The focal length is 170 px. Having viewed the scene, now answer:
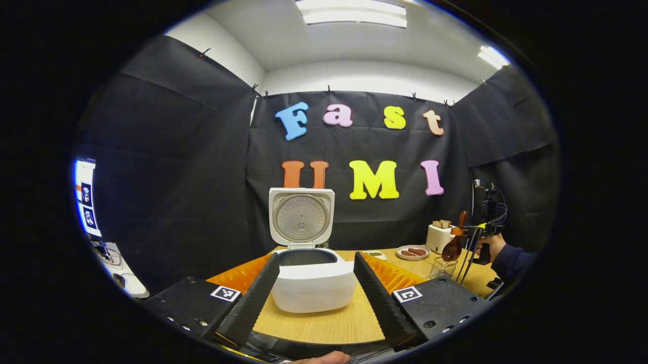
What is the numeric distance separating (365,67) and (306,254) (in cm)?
218.4

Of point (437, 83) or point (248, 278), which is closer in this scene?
point (248, 278)

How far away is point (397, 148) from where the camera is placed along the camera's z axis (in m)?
1.025

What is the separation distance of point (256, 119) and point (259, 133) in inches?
6.30

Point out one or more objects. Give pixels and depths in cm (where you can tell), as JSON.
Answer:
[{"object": "table", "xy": [324, 323]}, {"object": "chopstick holder", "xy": [442, 267]}, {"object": "rice cooker", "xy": [310, 273], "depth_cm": 29.8}]

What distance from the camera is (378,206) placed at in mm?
981

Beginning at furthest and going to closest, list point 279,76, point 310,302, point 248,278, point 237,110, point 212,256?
point 279,76 → point 237,110 → point 212,256 → point 310,302 → point 248,278

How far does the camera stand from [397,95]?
1.073 m

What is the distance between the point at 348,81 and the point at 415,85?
738 millimetres

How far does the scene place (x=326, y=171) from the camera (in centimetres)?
105.6

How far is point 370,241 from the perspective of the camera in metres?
0.944

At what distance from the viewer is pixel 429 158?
0.958m

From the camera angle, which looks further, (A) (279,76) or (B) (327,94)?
(A) (279,76)

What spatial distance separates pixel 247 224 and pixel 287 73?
195.9cm

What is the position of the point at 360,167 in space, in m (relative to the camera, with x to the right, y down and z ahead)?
(0.246, -0.121, 1.037)

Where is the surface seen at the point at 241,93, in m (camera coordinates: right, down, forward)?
(-0.634, -0.798, 0.960)

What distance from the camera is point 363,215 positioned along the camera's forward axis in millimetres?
981

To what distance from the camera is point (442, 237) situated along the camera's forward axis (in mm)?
591
